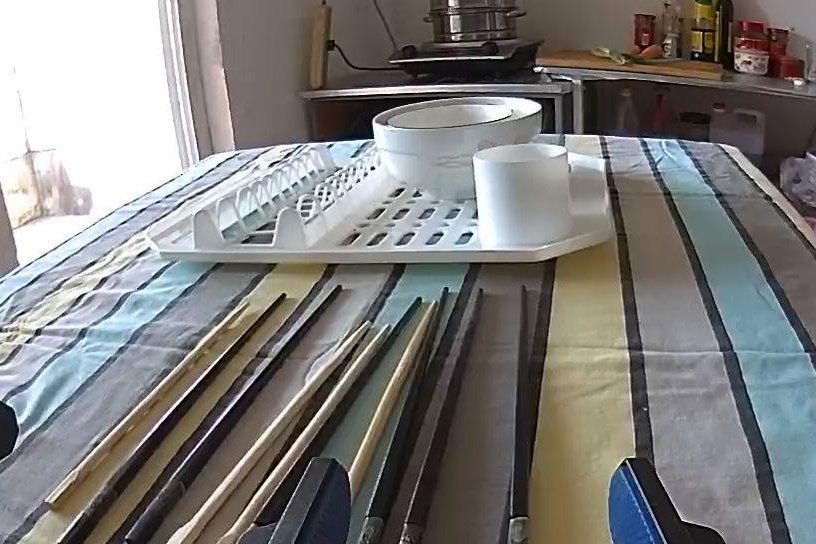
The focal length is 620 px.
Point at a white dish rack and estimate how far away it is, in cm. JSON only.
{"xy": [248, 214], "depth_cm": 52.8}
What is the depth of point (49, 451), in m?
0.258
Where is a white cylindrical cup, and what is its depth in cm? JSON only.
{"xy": [520, 182], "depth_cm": 40.5}
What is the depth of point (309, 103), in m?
1.595
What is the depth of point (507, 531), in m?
0.219
